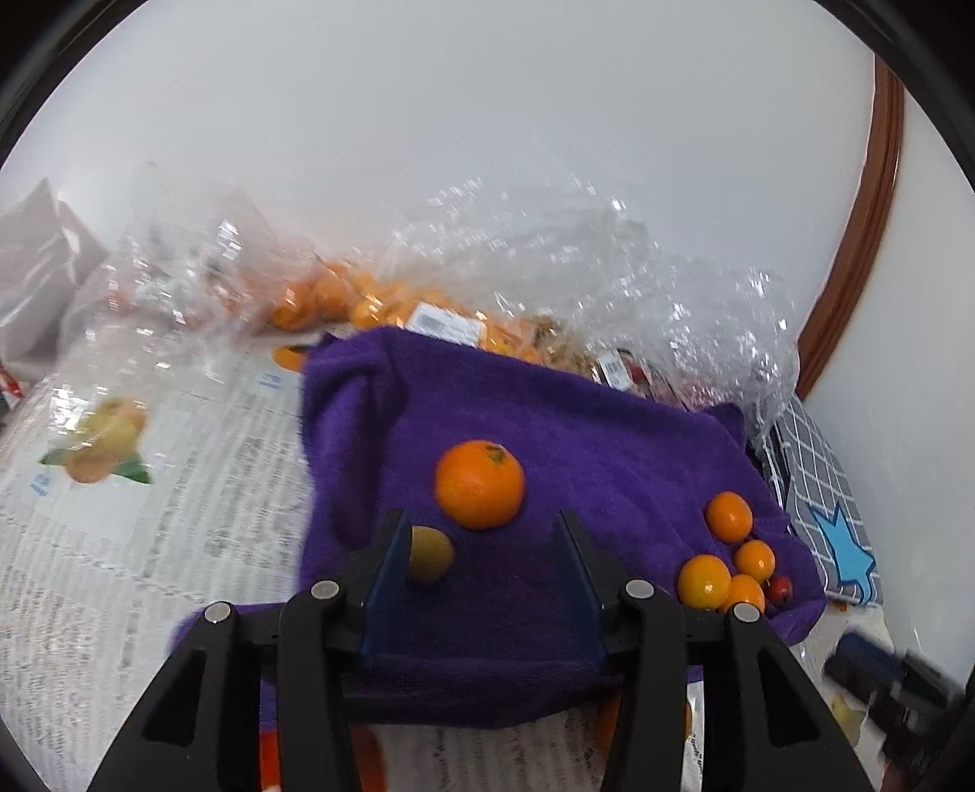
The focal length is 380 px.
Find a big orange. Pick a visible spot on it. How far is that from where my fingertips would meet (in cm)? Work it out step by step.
Where the fingertips would meet: at (481, 519), depth ≈ 13.1 cm
Big orange: at (481, 484), depth ≈ 16.4 cm
Ahead = object depth - fingertip depth = 16.4 - 13.1 = 3.3 cm
Right of the fingertips ≈ 0.0 cm
Down from the fingertips ≈ -0.7 cm
Straight-line distance = √(ahead² + right² + down²) = √(3.3² + 0.0² + (-0.7)²) = 3.4 cm
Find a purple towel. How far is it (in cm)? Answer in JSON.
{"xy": [609, 439], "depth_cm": 28.6}
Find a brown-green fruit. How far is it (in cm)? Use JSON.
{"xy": [429, 555], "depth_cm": 14.1}
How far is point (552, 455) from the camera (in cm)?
24.7
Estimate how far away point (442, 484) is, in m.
0.17
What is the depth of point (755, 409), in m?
0.33
